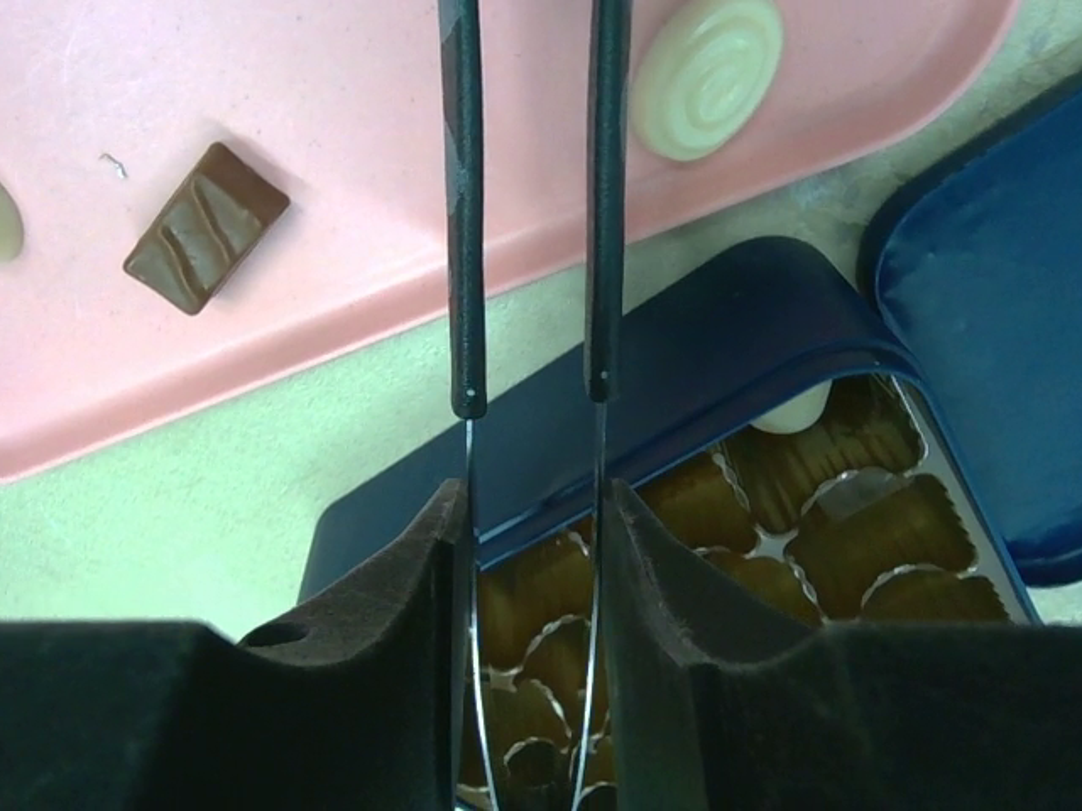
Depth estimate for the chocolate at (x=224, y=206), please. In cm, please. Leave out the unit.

16.0

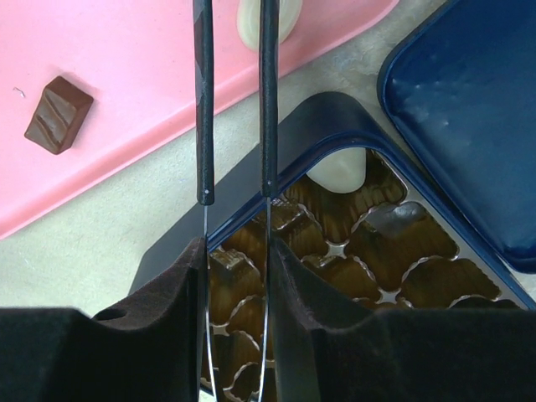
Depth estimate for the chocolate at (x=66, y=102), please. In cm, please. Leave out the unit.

17.6

